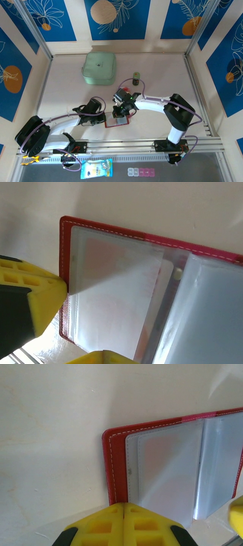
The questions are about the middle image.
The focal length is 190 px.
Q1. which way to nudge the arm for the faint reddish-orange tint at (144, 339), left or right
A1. Right

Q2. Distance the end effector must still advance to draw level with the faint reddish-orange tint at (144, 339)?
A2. 2.1 centimeters

